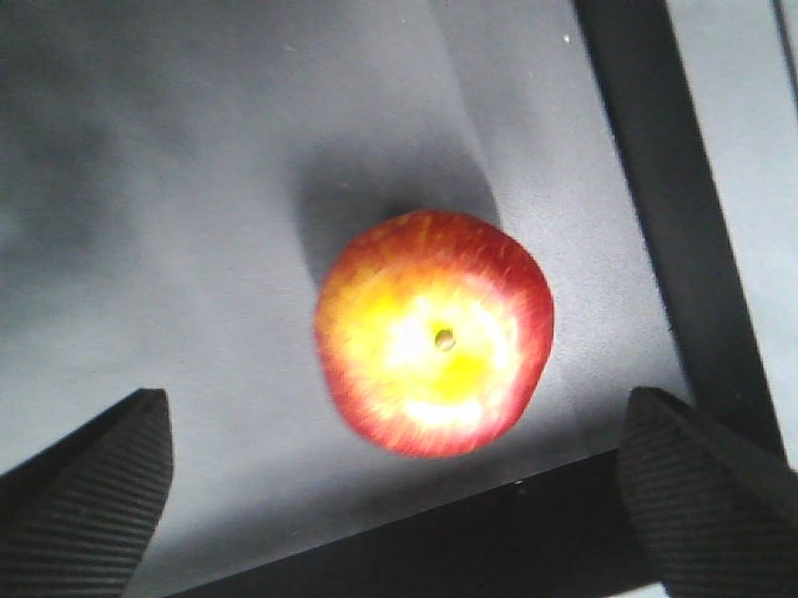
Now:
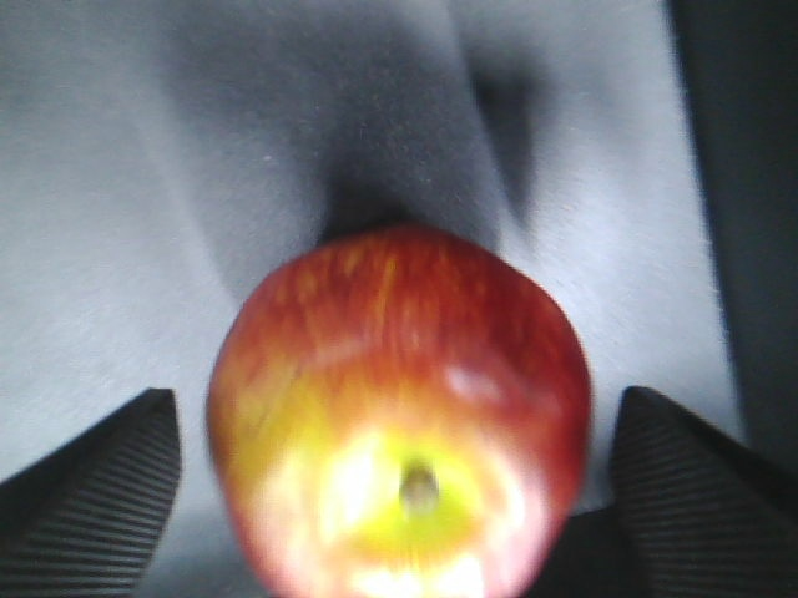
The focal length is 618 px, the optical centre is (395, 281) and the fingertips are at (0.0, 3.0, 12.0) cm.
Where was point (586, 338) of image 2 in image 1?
[564, 311]
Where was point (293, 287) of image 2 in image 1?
[370, 236]
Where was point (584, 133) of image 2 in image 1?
[551, 166]
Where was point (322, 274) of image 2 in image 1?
[387, 228]
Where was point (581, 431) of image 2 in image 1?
[545, 313]
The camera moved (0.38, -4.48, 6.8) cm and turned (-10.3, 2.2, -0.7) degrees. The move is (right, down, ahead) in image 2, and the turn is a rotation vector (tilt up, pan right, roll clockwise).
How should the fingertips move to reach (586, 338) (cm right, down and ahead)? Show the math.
Match in image 1: (564, 311)
Lens distortion: small
With the camera's turn undone = (564, 311) rotated by (10.3, -2.2, 0.7) degrees = (540, 202)
Parallax in y = 202 − 338 = -136 px
Pixels from centre = 202 − 281 = -79 px
Depth = (focal length × move down − pixels from centre × move ahead) ÷ parallax = (618 × (-4.48) − (-79) × 6.8) ÷ (-136) = (-2768.64 − (-537.2)) ÷ (-136) = -2231.44 ÷ (-136) = 16.4 cm
Right of the camera = (x − centre x) × depth ÷ focal length = (586 − 395) × 16.4 ÷ 618 = 5.1 cm
Down from the camera = (y − centre y) × depth ÷ focal length = (338 − 281) × 16.4 ÷ 618 = 1.5 cm
Offset = (right, down, depth) − fingertips = (5.1, 1.5, 16.4) − (0.0, 3.0, 12.0) = (5.1, -1.5, 4.4) cm
Between the fingers? no
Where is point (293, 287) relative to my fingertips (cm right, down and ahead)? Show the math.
Match in image 1: (370, 236)
Lens distortion: small
With the camera's turn undone = (370, 236) rotated by (10.3, -2.2, 0.7) degrees = (346, 121)
Parallax in y = 121 − 287 = -166 px
Pixels from centre = 121 − 281 = -160 px
Depth = (focal length × move down − pixels from centre × move ahead) ÷ parallax = (618 × (-4.48) − (-160) × 6.8) ÷ (-166) = (-2768.64 − (-1088)) ÷ (-166) = -1680.64 ÷ (-166) = 10.1 cm
Right of the camera = (x − centre x) × depth ÷ focal length = (293 − 395) × 10.1 ÷ 618 = -1.7 cm
Down from the camera = (y − centre y) × depth ÷ focal length = (287 − 281) × 10.1 ÷ 618 = 0.1 cm
Offset = (right, down, depth) − fingertips = (-1.7, 0.1, 10.1) − (0.0, 3.0, 12.0) = (-1.7, -2.9, -1.9) cm
Between the fingers? no
